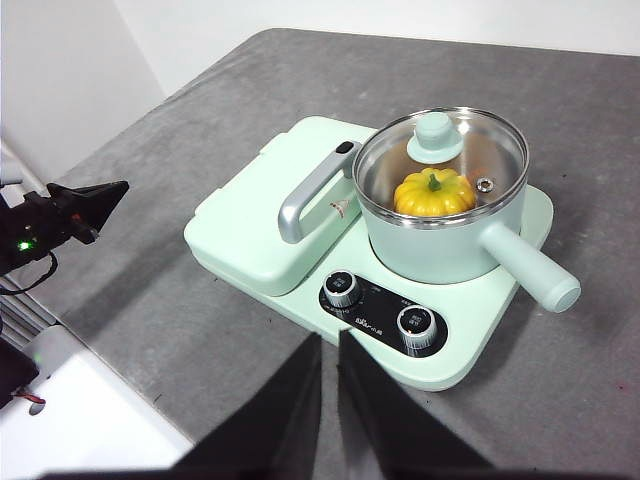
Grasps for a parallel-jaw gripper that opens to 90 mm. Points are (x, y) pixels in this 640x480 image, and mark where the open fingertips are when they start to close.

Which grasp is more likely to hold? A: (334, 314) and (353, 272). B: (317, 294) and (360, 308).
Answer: B

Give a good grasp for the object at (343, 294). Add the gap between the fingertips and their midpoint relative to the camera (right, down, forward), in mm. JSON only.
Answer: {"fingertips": [[326, 266], [362, 319]], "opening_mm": 78, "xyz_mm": [15, 53, 449]}

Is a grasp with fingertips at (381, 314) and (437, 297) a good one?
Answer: No

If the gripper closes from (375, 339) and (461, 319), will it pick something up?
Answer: Yes

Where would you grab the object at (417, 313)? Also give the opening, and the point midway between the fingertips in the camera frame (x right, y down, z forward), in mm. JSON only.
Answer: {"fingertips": [[388, 333], [448, 325]], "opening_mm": 53, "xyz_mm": [80, 81, 402]}

